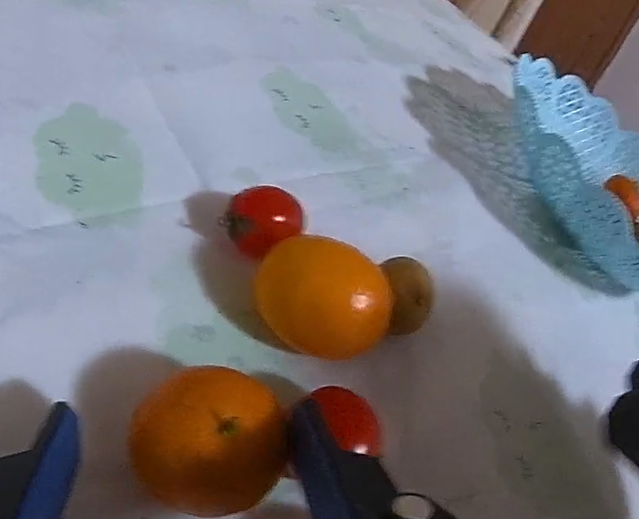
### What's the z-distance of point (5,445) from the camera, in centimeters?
10.6

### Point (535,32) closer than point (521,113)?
No

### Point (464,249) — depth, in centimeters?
24.0

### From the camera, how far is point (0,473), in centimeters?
7.2

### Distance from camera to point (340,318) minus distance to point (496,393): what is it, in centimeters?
-4.6

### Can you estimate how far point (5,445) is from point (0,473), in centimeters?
4.3

